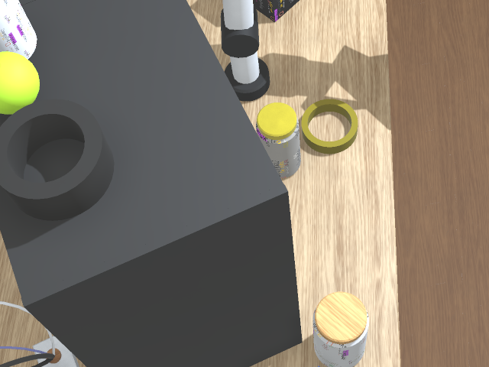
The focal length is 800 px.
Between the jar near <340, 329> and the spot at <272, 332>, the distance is 101 mm.
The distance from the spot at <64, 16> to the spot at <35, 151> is 175 mm.
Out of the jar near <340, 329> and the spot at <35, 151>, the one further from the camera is the jar near <340, 329>.
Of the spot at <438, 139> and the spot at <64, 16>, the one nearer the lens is the spot at <64, 16>.
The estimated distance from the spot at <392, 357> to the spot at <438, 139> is 1050 mm.
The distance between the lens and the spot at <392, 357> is 1207 mm.
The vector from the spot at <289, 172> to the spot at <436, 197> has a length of 832 mm.
